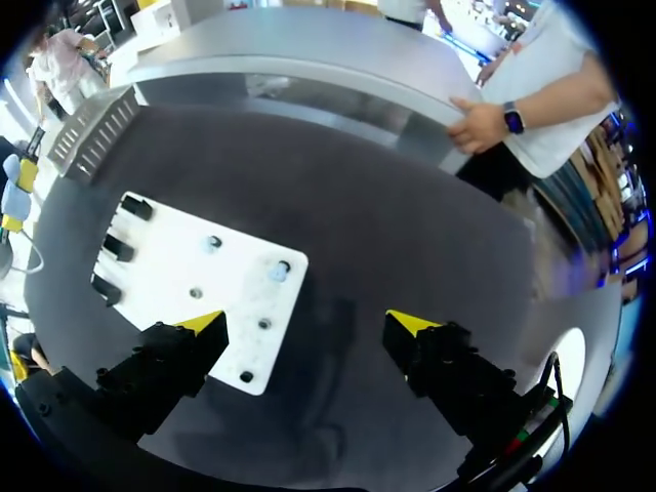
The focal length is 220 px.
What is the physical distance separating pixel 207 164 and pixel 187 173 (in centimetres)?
3.2

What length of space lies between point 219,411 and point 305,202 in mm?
263

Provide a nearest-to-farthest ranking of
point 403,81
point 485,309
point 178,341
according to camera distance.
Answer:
point 178,341 < point 485,309 < point 403,81

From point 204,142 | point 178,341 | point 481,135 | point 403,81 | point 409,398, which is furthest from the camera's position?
point 403,81

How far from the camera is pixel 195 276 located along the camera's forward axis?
0.678 ft

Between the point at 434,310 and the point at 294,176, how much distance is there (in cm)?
22.4

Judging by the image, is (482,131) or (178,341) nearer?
(178,341)

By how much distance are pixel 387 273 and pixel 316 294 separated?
79 mm

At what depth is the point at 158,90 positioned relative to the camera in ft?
1.70

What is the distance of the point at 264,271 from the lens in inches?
8.29

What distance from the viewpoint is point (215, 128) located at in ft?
0.90

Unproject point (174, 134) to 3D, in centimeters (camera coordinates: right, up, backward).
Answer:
(-23.2, 17.3, -27.2)

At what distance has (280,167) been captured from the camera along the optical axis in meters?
0.25

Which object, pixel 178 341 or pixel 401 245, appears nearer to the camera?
pixel 178 341

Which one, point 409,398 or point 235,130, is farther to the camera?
point 235,130

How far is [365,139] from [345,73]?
0.22 metres

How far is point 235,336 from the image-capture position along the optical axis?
0.627 ft

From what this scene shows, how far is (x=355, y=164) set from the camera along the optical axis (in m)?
0.26

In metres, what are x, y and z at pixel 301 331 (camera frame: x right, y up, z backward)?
(-0.014, -0.091, -0.200)

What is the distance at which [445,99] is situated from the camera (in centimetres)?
30.9

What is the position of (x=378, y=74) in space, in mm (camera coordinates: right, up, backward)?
(125, 329, -326)

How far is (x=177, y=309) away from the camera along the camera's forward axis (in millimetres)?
196

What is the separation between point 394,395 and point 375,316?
3.83 inches
